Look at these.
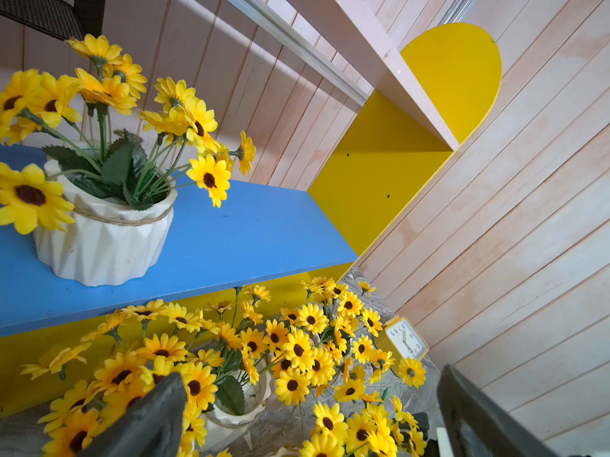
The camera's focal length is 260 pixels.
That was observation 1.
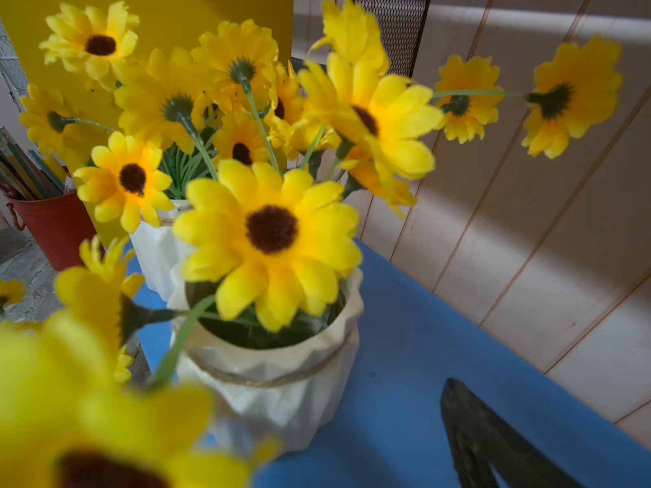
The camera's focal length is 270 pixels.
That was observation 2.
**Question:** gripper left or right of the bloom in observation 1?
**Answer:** right

